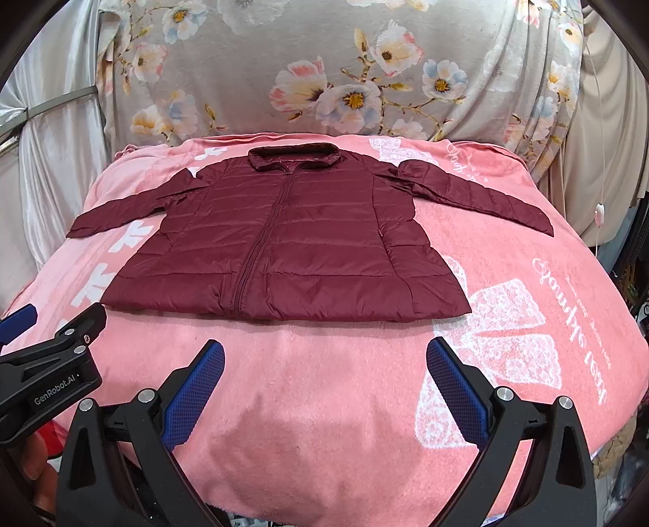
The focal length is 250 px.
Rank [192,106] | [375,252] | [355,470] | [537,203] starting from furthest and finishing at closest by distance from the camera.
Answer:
[192,106]
[537,203]
[375,252]
[355,470]

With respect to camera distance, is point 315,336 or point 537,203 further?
point 537,203

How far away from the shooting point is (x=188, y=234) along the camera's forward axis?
38.7 cm

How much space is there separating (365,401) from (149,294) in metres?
0.290

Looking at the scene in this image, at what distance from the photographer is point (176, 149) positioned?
703mm

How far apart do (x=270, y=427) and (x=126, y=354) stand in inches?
8.41

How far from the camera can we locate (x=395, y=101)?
667 millimetres

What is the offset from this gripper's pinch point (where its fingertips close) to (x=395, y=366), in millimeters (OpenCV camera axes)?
(70, 60, 109)

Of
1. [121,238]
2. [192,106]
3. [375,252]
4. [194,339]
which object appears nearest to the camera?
[194,339]

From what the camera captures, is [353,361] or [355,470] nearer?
[355,470]

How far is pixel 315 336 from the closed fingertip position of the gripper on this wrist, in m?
0.142

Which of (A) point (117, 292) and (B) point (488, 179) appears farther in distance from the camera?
(B) point (488, 179)

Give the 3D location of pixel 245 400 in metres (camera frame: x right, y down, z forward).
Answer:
(-0.078, 0.125, 0.212)

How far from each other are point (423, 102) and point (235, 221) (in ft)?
2.361

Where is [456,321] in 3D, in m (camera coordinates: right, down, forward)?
(0.159, 0.060, 0.273)

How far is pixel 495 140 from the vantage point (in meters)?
0.679

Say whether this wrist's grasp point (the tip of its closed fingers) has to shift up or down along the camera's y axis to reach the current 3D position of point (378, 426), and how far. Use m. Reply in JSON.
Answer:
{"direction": "down", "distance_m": 0.104}

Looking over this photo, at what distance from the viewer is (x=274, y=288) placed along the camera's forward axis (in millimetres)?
277

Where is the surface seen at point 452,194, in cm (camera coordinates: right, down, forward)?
(28.2, -17.4, 49.3)

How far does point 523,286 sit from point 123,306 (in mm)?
605

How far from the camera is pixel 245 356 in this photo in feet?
0.815

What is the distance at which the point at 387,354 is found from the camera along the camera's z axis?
24.9 cm

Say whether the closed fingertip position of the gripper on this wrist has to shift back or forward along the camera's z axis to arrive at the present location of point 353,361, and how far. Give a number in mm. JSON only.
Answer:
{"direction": "forward", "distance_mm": 116}

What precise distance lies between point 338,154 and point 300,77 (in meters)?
0.293

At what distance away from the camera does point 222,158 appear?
685 mm

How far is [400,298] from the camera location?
0.266 m

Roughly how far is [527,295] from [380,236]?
25.5cm
